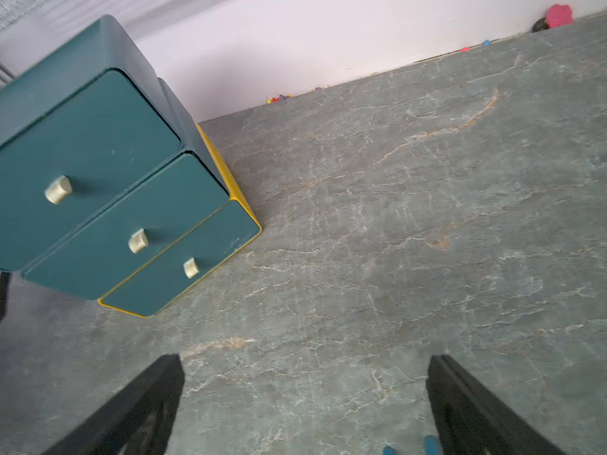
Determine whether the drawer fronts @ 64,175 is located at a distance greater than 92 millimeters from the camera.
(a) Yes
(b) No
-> a
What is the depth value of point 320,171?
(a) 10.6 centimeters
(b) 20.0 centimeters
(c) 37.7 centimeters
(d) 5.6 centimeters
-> c
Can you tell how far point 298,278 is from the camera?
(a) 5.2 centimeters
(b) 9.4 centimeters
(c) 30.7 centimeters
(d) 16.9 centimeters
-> c
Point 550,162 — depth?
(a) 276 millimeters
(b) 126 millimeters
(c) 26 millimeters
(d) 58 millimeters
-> a
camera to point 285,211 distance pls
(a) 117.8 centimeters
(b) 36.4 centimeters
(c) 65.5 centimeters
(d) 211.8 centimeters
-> b
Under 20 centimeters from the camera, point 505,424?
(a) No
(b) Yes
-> b
